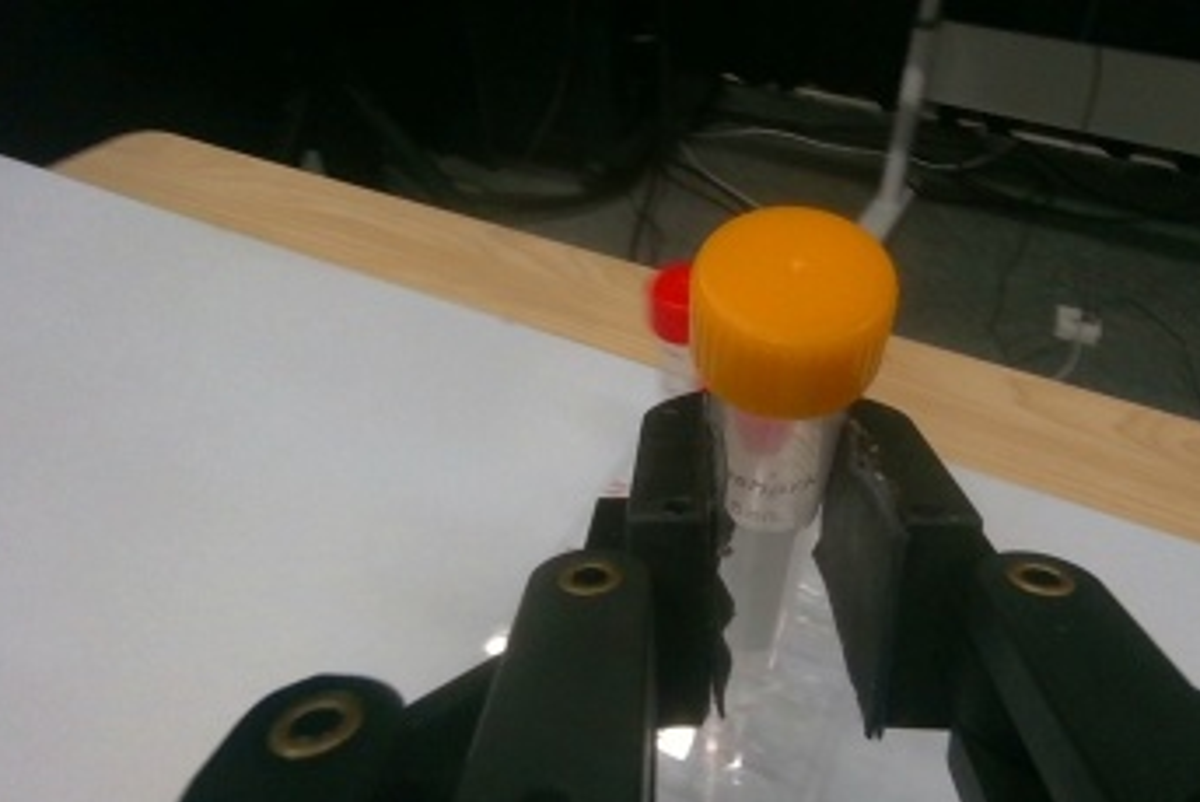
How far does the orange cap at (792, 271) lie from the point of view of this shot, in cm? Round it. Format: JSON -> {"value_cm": 6}
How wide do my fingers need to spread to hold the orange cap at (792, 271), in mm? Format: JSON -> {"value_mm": 17}
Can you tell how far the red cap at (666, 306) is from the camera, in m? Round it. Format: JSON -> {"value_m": 0.18}
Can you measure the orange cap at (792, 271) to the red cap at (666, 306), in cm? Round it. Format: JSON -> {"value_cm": 12}
